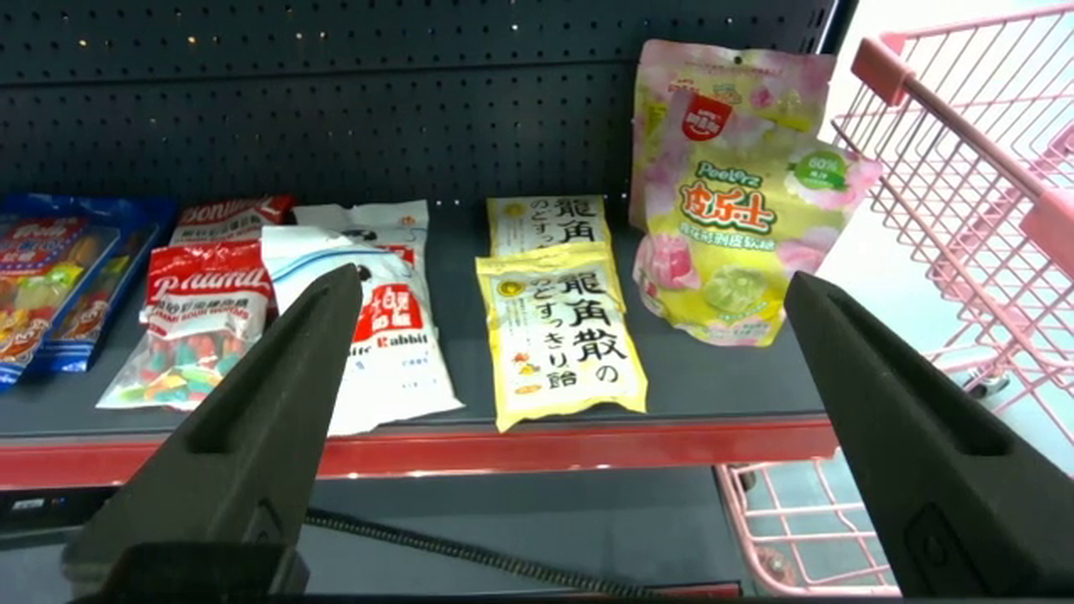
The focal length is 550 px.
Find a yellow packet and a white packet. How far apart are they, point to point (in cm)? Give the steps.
Yellow packet: pixel (564, 354), depth ≈ 45.3 cm
White packet: pixel (396, 380), depth ≈ 42.0 cm
Offset in the image plane ≈ 13.0 cm
Depth offset = 45.3 - 42.0 = 3.3 cm
Distance = √(offset in the image plane² + depth offset²) = √(13.0² + 3.3²) = 13.4 cm
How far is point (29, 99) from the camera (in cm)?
50.3
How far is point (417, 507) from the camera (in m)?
0.728
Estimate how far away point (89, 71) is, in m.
0.488
